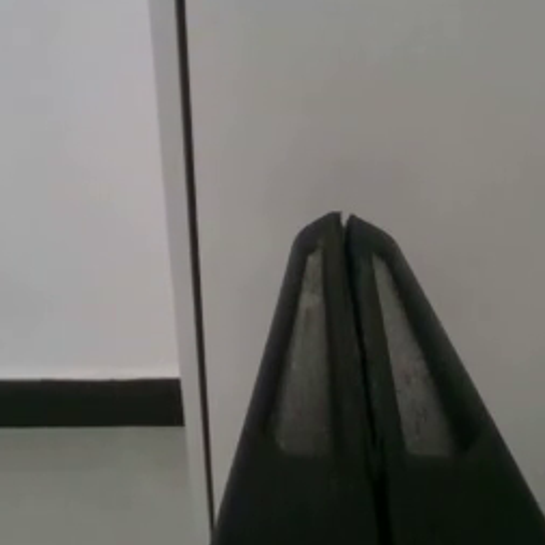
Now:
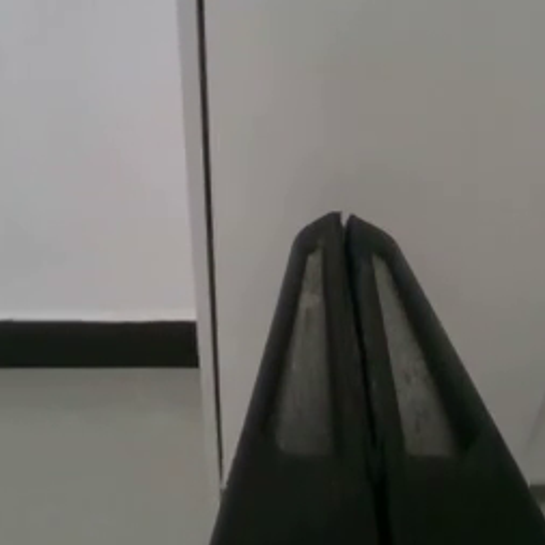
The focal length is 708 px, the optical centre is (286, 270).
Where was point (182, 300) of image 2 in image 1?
[166, 355]
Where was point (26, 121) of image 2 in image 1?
out of view
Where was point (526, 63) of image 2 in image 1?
out of view
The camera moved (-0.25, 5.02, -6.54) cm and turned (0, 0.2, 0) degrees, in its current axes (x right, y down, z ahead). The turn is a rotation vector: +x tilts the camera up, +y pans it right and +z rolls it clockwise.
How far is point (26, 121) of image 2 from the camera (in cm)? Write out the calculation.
Match in image 1: out of view, so can't triangulate
Estimated depth ≈ 59.7 cm
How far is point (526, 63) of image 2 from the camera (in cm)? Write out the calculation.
Match in image 1: out of view, so can't triangulate
Estimated depth ≈ 32.0 cm
